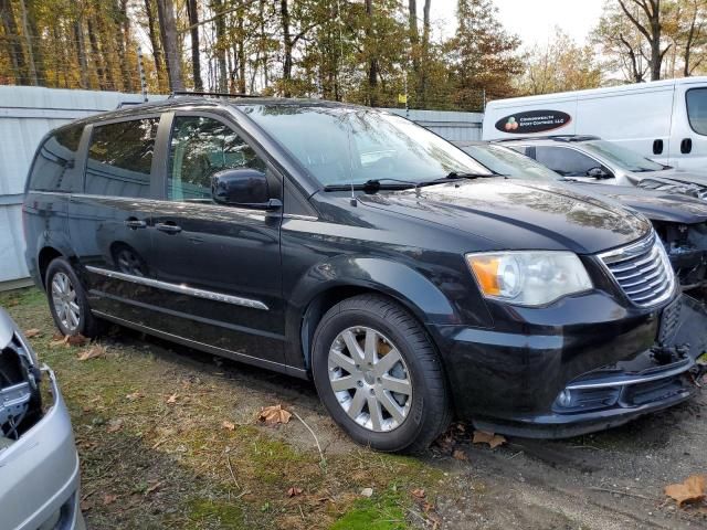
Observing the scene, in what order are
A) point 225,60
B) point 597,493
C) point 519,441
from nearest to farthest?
point 597,493
point 519,441
point 225,60

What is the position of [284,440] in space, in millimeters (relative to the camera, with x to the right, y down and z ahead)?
(-361, 916, 3000)

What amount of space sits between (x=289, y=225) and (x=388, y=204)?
53cm

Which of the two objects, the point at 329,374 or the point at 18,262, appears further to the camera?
the point at 18,262

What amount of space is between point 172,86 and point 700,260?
34.6 ft

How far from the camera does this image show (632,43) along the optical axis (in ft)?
105

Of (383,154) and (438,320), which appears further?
(383,154)

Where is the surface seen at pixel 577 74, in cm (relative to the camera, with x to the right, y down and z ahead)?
(1461, -1245, 3747)

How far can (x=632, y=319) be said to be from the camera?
2.44m

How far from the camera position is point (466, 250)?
2.42m

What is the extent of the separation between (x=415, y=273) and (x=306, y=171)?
0.90 meters

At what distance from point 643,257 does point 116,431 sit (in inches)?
114

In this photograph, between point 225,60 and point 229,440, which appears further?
point 225,60

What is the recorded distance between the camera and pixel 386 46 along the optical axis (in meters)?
20.9

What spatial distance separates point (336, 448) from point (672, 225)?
3.37 m

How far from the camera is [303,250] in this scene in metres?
2.90

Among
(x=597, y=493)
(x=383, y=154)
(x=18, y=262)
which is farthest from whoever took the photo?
(x=18, y=262)

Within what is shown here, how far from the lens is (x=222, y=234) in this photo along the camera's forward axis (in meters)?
3.22

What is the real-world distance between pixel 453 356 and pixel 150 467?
1.60 meters

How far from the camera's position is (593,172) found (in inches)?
259

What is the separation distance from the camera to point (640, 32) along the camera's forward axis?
3075 centimetres

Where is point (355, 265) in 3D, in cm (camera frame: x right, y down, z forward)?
(1, 0, 269)

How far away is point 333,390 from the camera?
9.53 feet
